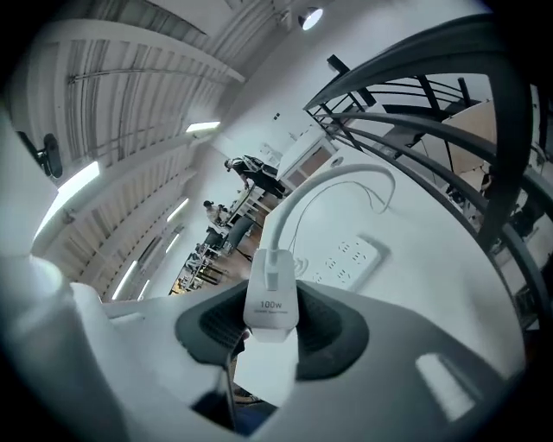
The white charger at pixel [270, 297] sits 8.4 centimeters from the camera.
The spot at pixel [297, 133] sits 314.7 centimeters from the camera.
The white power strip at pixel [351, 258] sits 22.8 centimeters from the camera.
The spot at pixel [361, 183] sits 32.7 centimeters from the camera.
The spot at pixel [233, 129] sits 325.9 centimeters from the camera.
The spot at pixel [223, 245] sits 427.7 centimeters from the camera.
